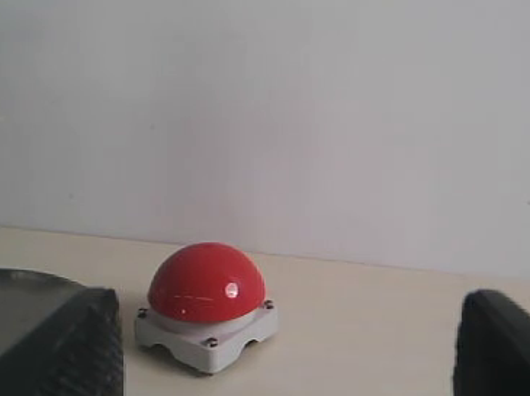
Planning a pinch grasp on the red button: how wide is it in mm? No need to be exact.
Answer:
85 mm.
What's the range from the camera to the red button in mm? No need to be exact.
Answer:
527 mm.
